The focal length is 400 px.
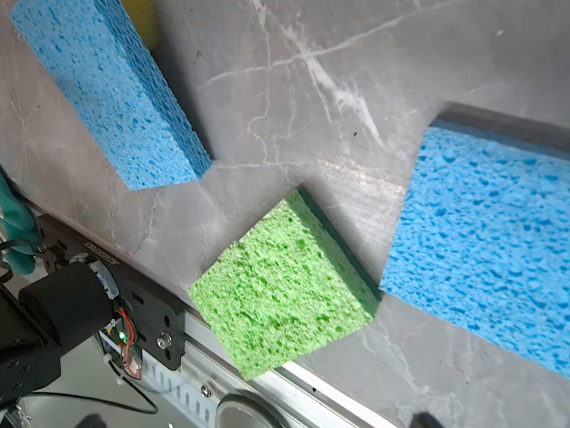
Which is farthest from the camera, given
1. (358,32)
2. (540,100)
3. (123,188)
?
(123,188)

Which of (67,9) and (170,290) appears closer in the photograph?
(67,9)

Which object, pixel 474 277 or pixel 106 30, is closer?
pixel 474 277

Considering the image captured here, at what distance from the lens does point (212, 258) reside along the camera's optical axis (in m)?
0.272

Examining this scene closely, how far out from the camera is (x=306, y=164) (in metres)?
0.207

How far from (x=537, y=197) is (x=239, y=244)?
139 millimetres

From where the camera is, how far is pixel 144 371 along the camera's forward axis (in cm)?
38.2

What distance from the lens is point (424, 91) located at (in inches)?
6.52

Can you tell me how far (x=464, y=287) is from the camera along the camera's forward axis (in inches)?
6.70

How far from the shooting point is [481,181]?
153 millimetres

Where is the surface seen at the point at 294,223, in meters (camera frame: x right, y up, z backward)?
(0.004, -0.004, -0.198)

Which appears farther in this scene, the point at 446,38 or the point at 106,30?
the point at 106,30

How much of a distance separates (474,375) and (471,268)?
62mm

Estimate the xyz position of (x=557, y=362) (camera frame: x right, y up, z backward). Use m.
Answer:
(0.103, -0.053, -0.161)

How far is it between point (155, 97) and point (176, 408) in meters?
0.285

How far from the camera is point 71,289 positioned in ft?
1.046

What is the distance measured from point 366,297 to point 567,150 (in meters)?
0.099

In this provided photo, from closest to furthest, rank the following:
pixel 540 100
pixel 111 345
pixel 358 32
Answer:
pixel 540 100
pixel 358 32
pixel 111 345

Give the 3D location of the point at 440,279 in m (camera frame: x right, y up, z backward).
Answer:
(0.065, -0.026, -0.174)

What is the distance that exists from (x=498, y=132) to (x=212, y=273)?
0.166m

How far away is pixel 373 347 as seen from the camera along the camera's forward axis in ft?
0.735

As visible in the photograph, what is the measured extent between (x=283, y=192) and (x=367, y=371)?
0.106m

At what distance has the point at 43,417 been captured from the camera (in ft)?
2.095
